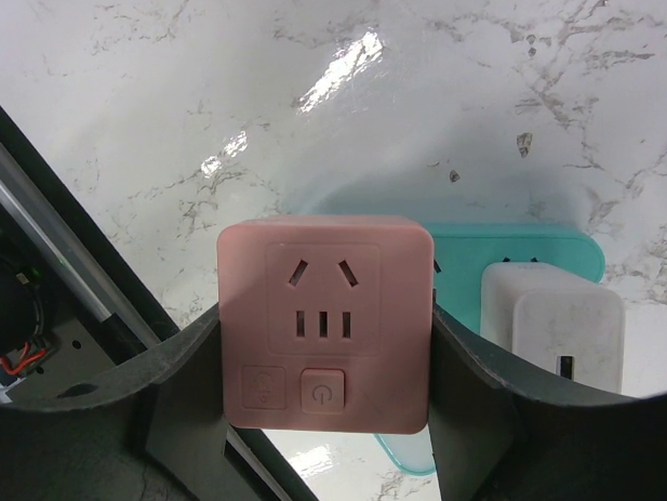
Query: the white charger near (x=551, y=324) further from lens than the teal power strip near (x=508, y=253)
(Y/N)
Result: N
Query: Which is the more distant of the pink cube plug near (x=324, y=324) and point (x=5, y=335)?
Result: Point (x=5, y=335), by depth.
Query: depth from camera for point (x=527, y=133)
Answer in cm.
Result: Estimated at 18.9 cm.
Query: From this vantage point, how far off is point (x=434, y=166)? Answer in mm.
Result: Looks like 202 mm.
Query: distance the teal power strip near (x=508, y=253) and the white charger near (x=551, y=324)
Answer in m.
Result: roughly 0.057 m
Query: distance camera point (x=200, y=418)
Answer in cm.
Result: Its depth is about 10.0 cm.
